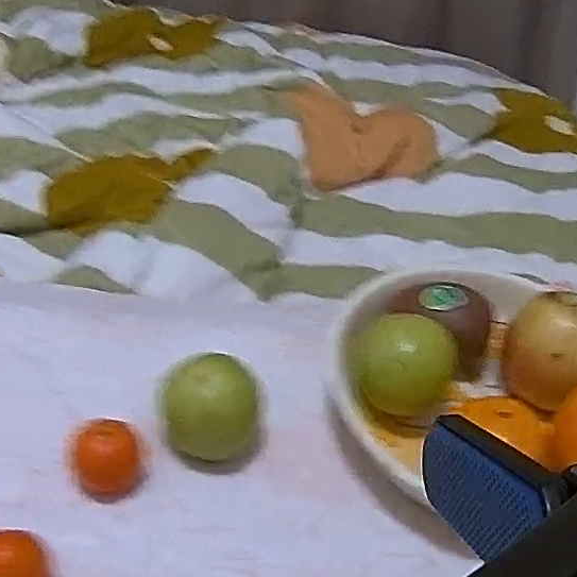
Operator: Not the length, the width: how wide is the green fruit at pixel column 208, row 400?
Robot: 48 millimeters
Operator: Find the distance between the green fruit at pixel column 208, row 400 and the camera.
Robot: 376 millimeters
